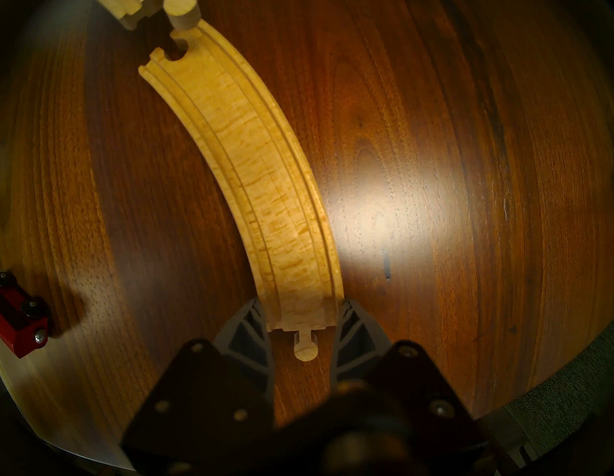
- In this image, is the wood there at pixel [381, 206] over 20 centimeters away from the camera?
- No.
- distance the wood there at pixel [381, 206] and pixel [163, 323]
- 13.2 centimeters.
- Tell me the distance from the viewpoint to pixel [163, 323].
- 12.1 centimeters.
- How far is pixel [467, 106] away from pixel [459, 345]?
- 13.4 centimeters.
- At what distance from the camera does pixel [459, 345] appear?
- 12.9 centimeters.
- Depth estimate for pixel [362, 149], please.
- 11.4 centimeters.
